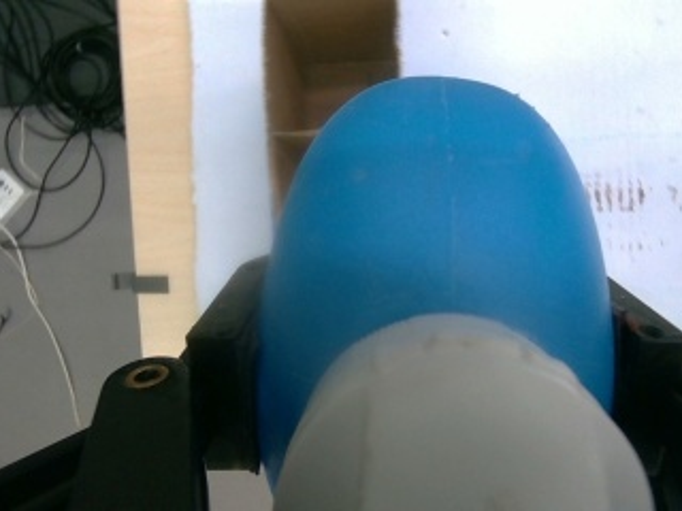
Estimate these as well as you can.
Prompt: How far does the camera sit from point (651, 84)? Round it. Tell me briefly.
Response: About 18 inches from the camera.

Prompt: From the camera, how far is point (680, 62)? Round it. Tell me briefly.
Response: Looks like 18 inches.

Prompt: Which one is farther, camera-wise: point (614, 124) or point (388, 292)? Tell me briefly.
Response: Point (614, 124) sits farther back.

